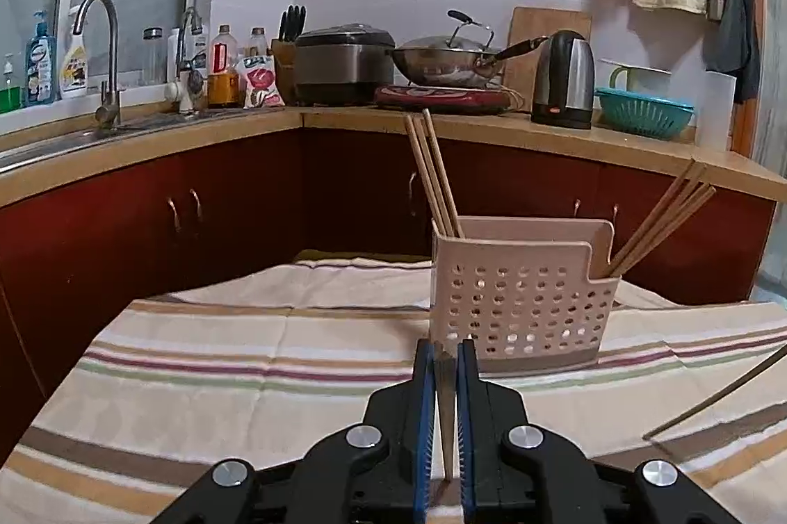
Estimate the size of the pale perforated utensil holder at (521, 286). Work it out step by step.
Real size ≈ 15.5 cm
Edges: (523, 372), (527, 218)
Size in pixels = √((527 - 523)² + (372 - 218)²) = 154 px
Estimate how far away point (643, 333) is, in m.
0.489
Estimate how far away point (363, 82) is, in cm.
112.4
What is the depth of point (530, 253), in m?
0.362
